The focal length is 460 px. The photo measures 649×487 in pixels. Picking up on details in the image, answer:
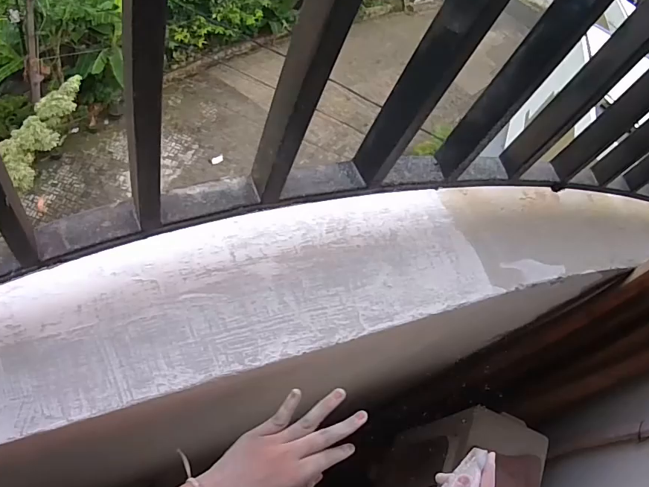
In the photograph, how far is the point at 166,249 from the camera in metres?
0.459

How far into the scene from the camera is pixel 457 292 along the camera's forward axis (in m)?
0.537

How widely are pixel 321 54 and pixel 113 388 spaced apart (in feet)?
1.064

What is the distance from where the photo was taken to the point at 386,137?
43.1 centimetres

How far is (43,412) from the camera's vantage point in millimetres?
333

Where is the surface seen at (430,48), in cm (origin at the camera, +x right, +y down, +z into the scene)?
(8.7, -15.9, 34.1)

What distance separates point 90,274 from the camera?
0.418 m

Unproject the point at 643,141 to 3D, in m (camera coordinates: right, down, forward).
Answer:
(0.496, -0.181, 0.577)

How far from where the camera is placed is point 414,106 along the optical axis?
1.266 feet

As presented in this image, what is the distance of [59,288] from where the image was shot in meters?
0.400

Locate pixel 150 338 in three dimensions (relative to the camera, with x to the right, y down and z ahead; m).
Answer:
(-0.164, 0.086, 0.401)

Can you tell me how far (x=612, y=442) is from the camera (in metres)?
0.860

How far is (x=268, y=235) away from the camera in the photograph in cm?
50.2

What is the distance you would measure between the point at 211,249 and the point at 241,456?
0.705ft
